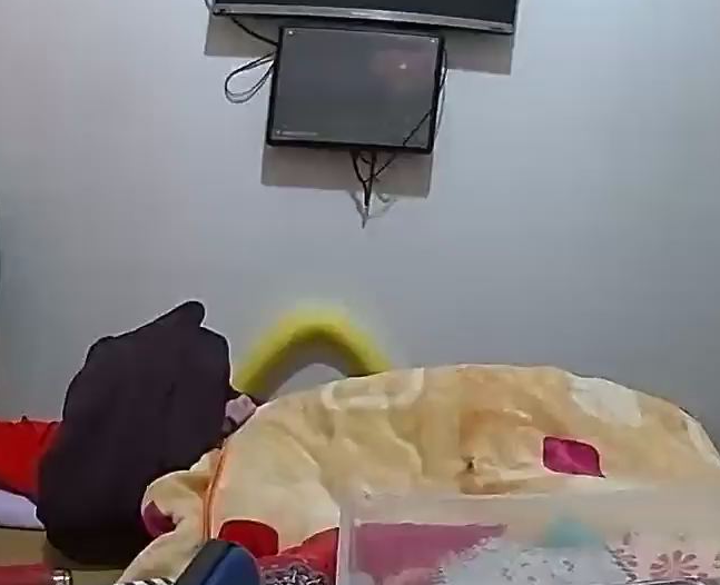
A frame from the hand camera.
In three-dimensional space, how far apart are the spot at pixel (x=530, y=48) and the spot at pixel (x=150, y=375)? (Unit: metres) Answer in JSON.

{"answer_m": 1.21}

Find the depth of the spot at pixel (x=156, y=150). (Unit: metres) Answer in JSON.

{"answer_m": 1.65}

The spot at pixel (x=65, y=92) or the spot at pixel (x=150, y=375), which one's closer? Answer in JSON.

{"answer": "spot at pixel (x=150, y=375)"}

